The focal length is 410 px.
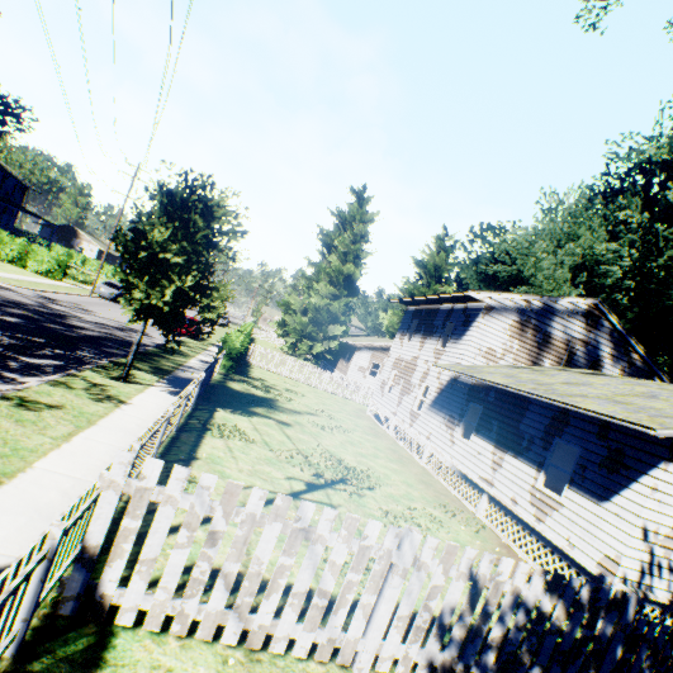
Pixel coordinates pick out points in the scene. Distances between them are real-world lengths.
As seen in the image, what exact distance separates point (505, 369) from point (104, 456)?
14.9 m

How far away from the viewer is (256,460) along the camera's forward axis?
11.1m

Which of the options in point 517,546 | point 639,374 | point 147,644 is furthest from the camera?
point 639,374

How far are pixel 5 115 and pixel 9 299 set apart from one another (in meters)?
72.4

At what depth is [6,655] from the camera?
370 centimetres

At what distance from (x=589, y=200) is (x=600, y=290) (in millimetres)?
13041

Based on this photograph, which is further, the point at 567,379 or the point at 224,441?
the point at 567,379

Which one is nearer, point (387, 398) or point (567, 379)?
point (567, 379)

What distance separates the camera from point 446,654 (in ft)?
16.7

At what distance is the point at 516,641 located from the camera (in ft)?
17.3

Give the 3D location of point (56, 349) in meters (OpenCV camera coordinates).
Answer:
(-9.99, 0.52, 14.92)

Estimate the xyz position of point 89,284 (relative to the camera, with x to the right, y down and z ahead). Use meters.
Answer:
(-25.96, -5.27, 44.24)

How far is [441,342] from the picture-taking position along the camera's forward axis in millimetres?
21415

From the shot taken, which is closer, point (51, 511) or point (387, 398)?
point (51, 511)

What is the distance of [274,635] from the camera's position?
184 inches

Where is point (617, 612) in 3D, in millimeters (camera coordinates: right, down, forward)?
(4141, 4076, 5566)

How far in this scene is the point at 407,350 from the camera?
2522 cm

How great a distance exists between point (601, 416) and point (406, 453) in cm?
1186

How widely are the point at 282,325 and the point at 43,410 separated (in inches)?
1860

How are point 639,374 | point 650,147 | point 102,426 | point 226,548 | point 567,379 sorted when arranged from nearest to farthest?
point 226,548 < point 102,426 < point 567,379 < point 639,374 < point 650,147

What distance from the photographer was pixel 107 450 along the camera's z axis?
27.2ft

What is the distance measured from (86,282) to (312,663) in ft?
157

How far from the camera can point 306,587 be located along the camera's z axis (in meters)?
4.69
